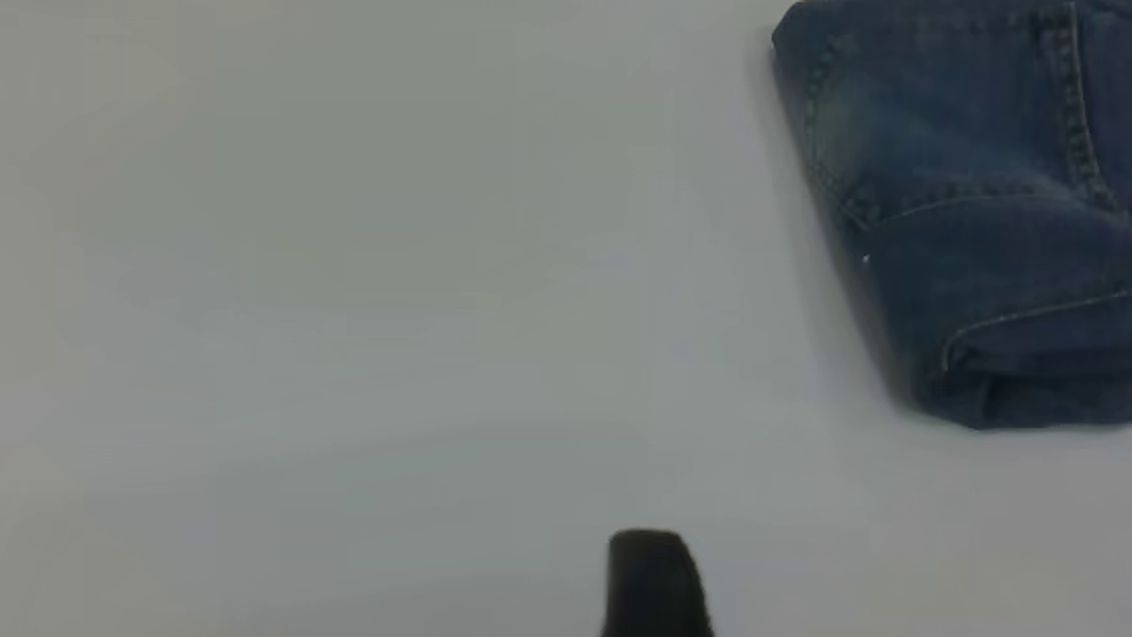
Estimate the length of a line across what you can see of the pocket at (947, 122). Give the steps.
Actual span ~ 12.5 cm
Endpoints: (807, 136), (1086, 109)
Span in the image = sqrt((1086 - 807)**2 + (136 - 109)**2) = 280 px
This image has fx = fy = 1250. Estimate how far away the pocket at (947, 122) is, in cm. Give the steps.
Depth = focal length * actual span / span in the image = 1250 * 12.5 / 280 = 55.8 cm
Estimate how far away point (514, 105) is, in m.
0.621
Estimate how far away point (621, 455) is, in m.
0.503
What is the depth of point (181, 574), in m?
0.474
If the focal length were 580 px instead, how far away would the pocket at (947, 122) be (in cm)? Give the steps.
Depth = focal length * actual span / span in the image = 580 * 12.5 / 280 = 25.9 cm
